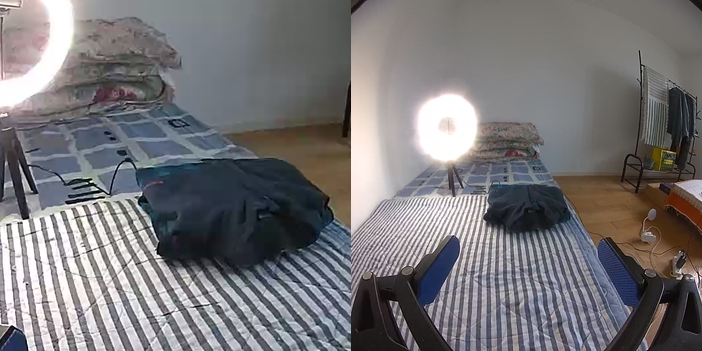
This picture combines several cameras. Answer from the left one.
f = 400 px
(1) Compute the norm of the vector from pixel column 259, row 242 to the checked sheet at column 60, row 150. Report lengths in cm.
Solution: ~69.0 centimeters
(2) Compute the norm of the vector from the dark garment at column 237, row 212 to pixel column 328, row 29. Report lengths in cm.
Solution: ~185.3 centimeters
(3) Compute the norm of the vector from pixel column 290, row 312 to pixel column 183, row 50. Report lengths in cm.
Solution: ~152.9 centimeters
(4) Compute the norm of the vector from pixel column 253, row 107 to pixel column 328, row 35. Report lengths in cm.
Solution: ~63.3 centimeters
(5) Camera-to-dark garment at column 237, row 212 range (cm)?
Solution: ~63.2 centimeters
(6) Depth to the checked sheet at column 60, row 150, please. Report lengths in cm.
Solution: ~109.6 centimeters
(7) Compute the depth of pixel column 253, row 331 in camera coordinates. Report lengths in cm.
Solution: ~49.0 centimeters
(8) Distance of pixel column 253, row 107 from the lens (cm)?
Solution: ~210.8 centimeters
